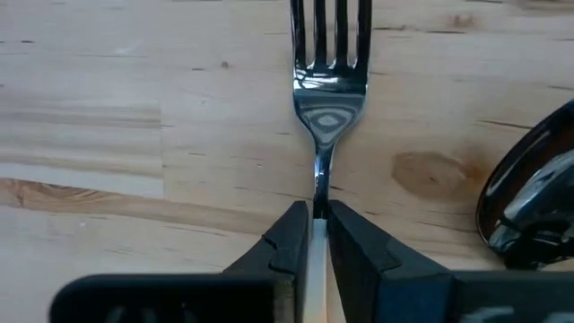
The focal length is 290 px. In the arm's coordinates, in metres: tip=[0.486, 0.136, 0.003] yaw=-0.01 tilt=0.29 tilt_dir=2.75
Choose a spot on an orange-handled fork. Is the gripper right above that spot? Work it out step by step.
Orange-handled fork: at (327, 81)
Spot straight below the gripper: (323, 206)
Offset right in the image ≈ 0.002 m
Offset up in the image ≈ 0.047 m
Image right, in the arm's axes = (cos(yaw), sin(yaw)) = (cos(-0.01), sin(-0.01)) = (1.000, -0.010)
Image up, in the arm's axes = (-sin(yaw), cos(yaw)) = (0.010, 1.000)
Move = offset right * image right + offset up * image up = 0.002 * (1.000, -0.010) + 0.047 * (0.010, 1.000) = (0.002, 0.047) m
New position = tip + move = (0.486, 0.136) + (0.002, 0.047) = (0.488, 0.183) m
Distance to move = sqrt(0.002^2 + 0.047^2) = 0.047 m
Lined up (within 0.02 m)? 0.047 >= 0.02, so no
